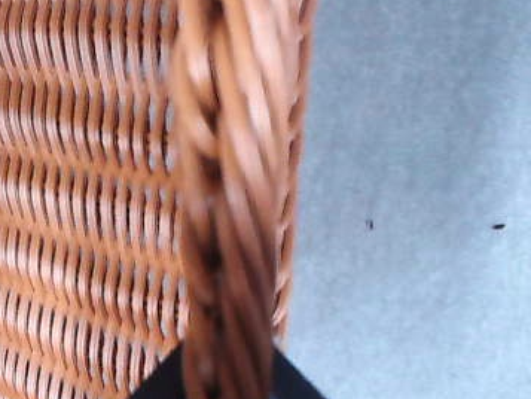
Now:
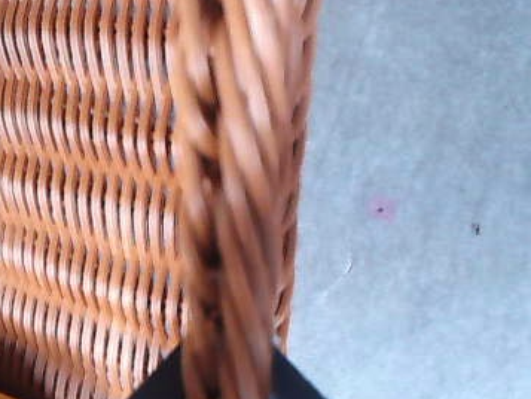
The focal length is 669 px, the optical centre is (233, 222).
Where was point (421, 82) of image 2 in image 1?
[314, 96]
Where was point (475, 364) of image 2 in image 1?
[377, 344]
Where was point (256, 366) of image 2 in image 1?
moved
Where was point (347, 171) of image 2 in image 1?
hidden
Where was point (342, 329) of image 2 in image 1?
hidden
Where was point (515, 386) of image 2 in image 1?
[413, 361]
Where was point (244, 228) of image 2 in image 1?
moved
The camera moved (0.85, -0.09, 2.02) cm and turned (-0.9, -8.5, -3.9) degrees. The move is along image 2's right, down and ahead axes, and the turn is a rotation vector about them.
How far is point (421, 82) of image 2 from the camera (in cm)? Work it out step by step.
Match in image 1: (314, 96)
Lens distortion: small
Corrected for the turn = (314, 96) rotated by (0.9, 8.5, 3.9) degrees = (427, 90)
Disparity in y = 90 - 82 = 8 px, too small to triangulate
Depth by eye ≈ 26.5 cm
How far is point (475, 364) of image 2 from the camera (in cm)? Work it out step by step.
Match in image 1: (377, 344)
Lens distortion: small
Corrected for the turn = (377, 344) rotated by (0.9, 8.5, 3.9) degrees = (476, 352)
Disparity in y = 352 - 364 = -12 px
Pixels from centre = 352 - 222 = 130 px
Depth = (focal length * move down - pixels from centre * move ahead) / disparity = (669 * (-0.09) - 130 * 2.02) / (-12) = (-60.21 - 262.6) / (-12) = -322.81 / (-12) = 26.9 cm
